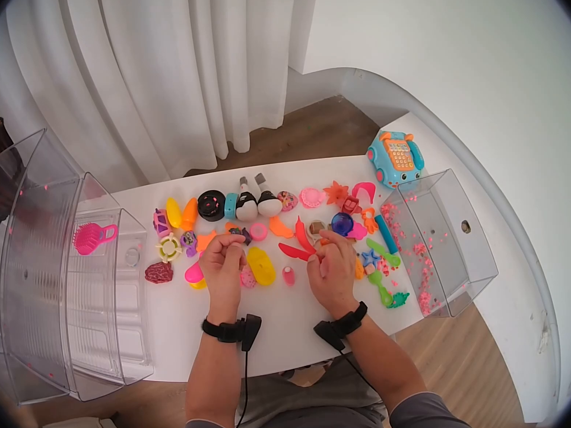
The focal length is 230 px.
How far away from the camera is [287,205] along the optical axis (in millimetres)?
505

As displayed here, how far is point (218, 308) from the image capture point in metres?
0.329

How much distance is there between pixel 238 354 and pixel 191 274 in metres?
0.185

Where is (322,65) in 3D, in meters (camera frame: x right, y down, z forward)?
(0.200, -0.794, 1.002)

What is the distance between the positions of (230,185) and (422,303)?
1.781ft

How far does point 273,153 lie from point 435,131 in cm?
107.5

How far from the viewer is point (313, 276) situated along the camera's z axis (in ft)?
1.264

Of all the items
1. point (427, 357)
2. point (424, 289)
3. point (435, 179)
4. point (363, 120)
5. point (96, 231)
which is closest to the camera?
point (96, 231)

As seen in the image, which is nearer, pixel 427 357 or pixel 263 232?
pixel 263 232

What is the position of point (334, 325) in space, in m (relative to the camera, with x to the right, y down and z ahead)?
(0.093, 0.211, 0.382)

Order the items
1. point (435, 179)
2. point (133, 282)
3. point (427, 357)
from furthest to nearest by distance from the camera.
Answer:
point (427, 357) > point (435, 179) > point (133, 282)

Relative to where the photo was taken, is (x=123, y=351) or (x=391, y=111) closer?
(x=123, y=351)

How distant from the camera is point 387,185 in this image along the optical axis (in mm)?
547

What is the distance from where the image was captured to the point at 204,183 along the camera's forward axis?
514 millimetres

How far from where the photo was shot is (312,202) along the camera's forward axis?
0.522 metres

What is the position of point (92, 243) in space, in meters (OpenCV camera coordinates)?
(-0.347, 0.056, 0.291)

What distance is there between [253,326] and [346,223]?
292 millimetres

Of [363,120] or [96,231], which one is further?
[363,120]

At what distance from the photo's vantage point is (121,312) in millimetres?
356

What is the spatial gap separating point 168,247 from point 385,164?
1.855ft

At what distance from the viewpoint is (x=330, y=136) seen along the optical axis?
1480 millimetres

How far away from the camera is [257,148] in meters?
1.343

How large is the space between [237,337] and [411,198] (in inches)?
21.57
